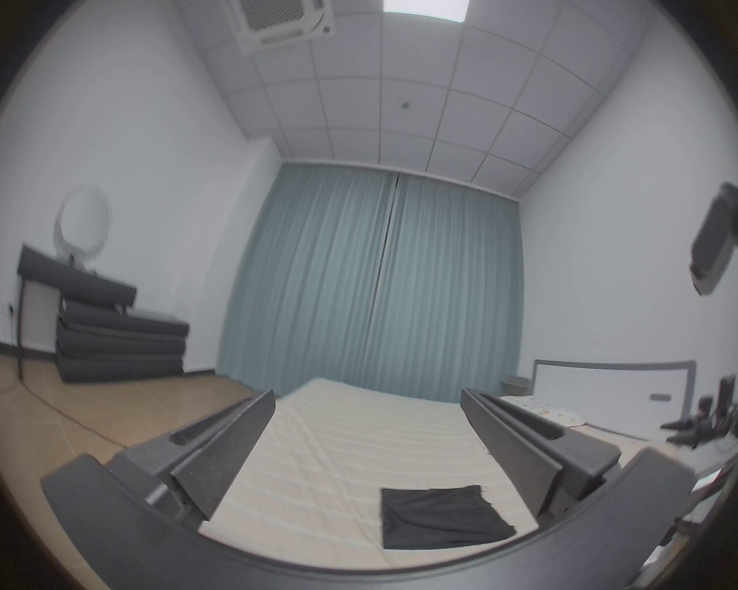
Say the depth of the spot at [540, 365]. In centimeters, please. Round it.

147cm

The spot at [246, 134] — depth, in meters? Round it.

1.96m

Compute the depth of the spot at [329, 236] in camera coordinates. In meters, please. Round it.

2.19m

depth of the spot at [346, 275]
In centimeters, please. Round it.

209cm

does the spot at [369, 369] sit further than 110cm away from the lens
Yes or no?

yes

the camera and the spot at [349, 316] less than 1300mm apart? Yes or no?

no

